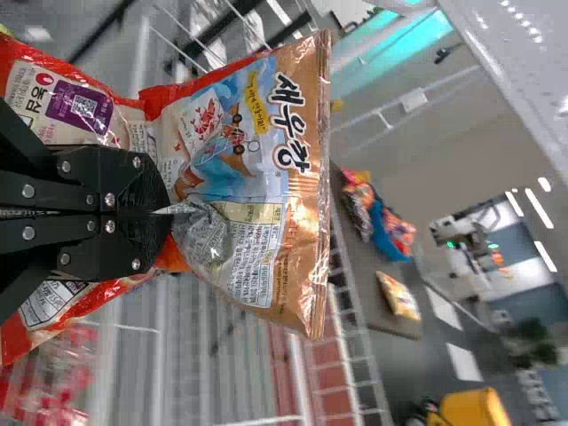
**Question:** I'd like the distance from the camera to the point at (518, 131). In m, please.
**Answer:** About 1.684 metres

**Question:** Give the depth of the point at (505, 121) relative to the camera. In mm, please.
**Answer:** About 1627 millimetres

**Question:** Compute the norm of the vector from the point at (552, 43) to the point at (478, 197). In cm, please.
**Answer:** About 192.9 centimetres

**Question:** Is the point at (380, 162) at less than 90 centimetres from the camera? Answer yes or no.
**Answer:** No

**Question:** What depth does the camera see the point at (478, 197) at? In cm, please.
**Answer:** About 210.2 centimetres

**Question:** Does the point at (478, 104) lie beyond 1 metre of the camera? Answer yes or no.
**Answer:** Yes

